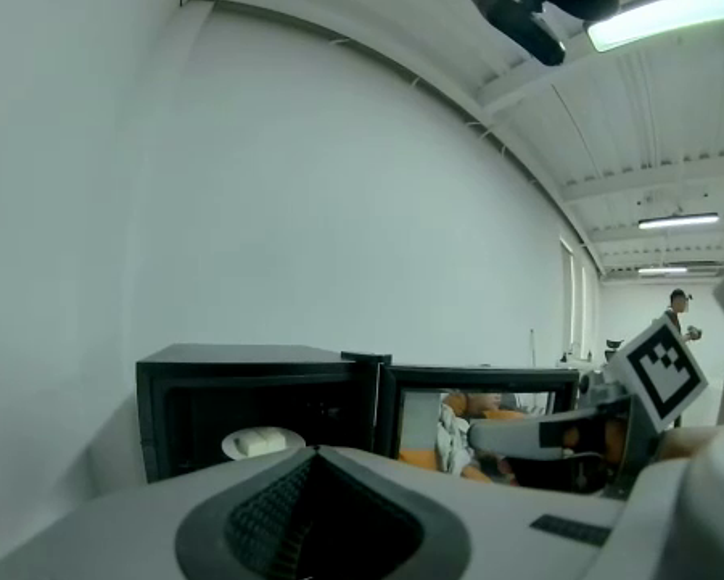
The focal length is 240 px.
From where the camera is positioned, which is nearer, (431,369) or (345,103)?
(431,369)

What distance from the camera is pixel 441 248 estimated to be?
4.171 feet

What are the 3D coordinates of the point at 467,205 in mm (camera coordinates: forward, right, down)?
(1466, 646, -521)

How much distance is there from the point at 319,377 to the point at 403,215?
3.163 feet

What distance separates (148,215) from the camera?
0.585 metres

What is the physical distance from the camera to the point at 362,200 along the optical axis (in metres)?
1.044

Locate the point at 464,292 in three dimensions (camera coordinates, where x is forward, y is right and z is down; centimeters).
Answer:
(133.0, 56.1, 0.4)

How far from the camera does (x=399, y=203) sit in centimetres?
115.5

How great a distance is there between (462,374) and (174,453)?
1.533 feet

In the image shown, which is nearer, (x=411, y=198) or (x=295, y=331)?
(x=295, y=331)

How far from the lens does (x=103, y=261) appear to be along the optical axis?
1.586 feet

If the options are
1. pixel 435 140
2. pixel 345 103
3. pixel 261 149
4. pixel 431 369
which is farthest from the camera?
pixel 435 140

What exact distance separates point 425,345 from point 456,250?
55.9 centimetres

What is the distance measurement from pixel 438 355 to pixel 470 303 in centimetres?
38.4

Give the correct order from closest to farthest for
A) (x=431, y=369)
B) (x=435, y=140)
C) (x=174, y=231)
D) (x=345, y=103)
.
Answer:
(x=431, y=369) → (x=174, y=231) → (x=345, y=103) → (x=435, y=140)

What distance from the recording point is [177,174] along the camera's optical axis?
0.652 m

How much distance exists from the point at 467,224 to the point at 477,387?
1270 millimetres

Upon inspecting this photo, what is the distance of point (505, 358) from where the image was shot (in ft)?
5.036

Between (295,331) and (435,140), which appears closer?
(295,331)

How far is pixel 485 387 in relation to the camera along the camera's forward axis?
0.372 meters

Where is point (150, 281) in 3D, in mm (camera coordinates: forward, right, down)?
(568, -627, -50)

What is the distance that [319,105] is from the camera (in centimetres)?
100.7

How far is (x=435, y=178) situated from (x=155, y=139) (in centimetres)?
131.5
